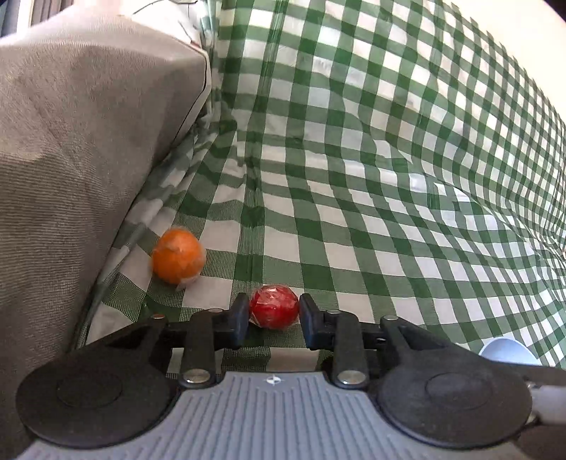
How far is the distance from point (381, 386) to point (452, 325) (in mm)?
235

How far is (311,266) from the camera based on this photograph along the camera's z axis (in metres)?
0.22

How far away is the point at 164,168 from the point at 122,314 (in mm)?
154

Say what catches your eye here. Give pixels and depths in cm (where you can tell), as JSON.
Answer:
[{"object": "orange fruit", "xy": [178, 255], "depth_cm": 15.8}, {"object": "small red fruit", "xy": [274, 306], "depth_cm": 15.5}, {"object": "pale blue bowl", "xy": [506, 351]}, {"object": "grey cushion", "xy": [81, 141], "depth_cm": 9.2}]

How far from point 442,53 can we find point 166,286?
0.57 metres

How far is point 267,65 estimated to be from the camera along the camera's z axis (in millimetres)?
334

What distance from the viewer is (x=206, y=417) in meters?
0.04

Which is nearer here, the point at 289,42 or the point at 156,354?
the point at 156,354

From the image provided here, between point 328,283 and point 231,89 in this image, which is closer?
point 328,283

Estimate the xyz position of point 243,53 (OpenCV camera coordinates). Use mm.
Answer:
(-48, -271, 323)

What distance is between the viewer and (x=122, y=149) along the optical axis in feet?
0.44

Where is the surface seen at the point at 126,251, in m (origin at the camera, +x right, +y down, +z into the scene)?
(-0.096, 0.010, 0.150)

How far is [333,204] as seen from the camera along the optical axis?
0.30 metres

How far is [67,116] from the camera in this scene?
0.261 ft

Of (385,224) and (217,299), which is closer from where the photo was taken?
(217,299)

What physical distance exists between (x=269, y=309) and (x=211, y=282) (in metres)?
0.05

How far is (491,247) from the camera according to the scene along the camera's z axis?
35.5 cm

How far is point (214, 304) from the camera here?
172mm
